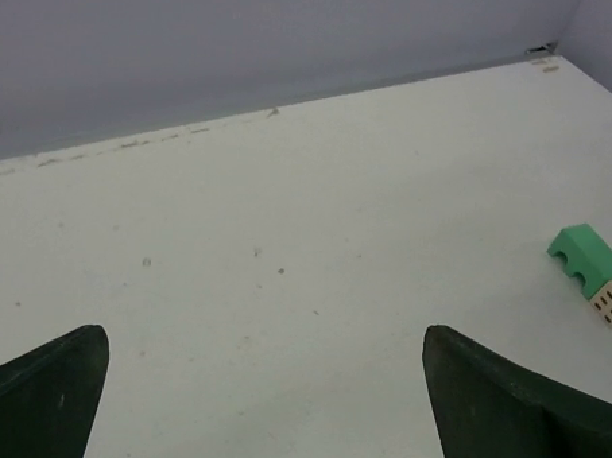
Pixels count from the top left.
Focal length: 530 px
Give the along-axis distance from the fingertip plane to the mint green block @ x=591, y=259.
Depth-wise, along the approach, the mint green block @ x=591, y=259 lies in front of the fingers by 22.4 cm.
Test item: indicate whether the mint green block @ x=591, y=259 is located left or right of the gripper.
To reach the mint green block @ x=591, y=259, the hand has to go right.
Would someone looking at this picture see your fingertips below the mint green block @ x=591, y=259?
Yes.
